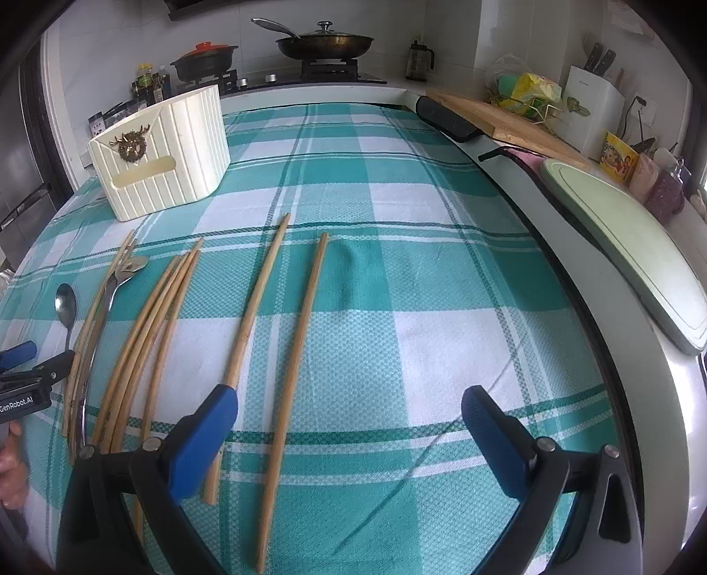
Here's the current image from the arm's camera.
Looking at this photo, what's the depth of the wooden board seen at (499, 114) in inches? Digits only. Answer: 13.7
Looking at this photo, what's the depth of the point at (133, 298) in inches? Digits only. Answer: 7.1
Looking at this photo, what's the depth of the smaller spoon seen at (127, 269) in inches? Digits only. Answer: 7.6
So how far is the smaller spoon seen at (127, 269) from the point at (133, 298) in inches? Digits only. Answer: 1.5
Report the depth value at the teal-and-white checked cloth seen at (420, 274). I need it in inches. Digits only. Answer: 7.8
Distance of the cream ribbed utensil holder seen at (162, 155) from the lens in inches? Digits only. Answer: 8.1
